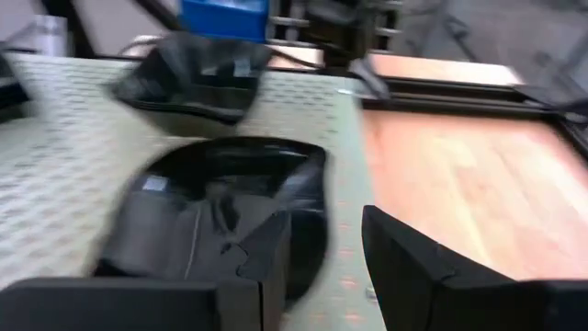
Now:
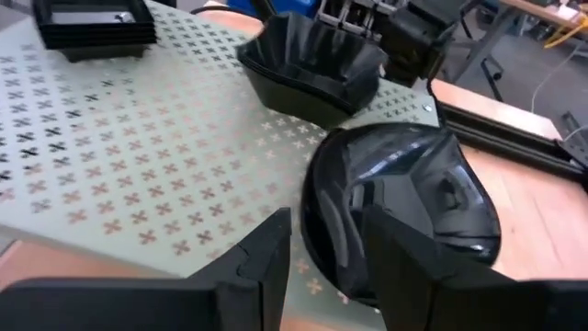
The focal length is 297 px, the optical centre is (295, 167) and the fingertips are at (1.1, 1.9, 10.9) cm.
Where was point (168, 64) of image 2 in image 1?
[57, 117]
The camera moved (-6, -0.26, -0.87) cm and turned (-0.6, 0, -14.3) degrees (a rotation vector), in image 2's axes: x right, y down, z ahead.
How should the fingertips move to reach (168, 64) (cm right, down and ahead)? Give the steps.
Same point in image 1: (57, 117)
Lens distortion: small
Corrected for the turn = (57, 117) rotated by (0.6, 0, 14.3) degrees = (76, 56)
Disparity in x = 76 - 168 = -92 px
Pixels from centre = 76 - 295 = -219 px
Depth = (focal length * move right - pixels from centre * move ahead) / disparity = (297 * (-6) - (-219) * (-0.87)) / (-92) = (-1782 - 190.53) / (-92) = -1972.53 / (-92) = 21.4 cm
Right of the camera = (x - centre x) * depth / focal length = (168 - 295) * 21.4 / 297 = -9.2 cm
Down from the camera = (y - centre y) * depth / focal length = (64 - 167) * 21.4 / 297 = -7.4 cm
Offset = (right, down, depth) - fingertips = (-9.2, -7.4, 21.4) - (1.1, 1.9, 10.9) = (-10.3, -9.3, 10.5) cm
Between the fingers? no
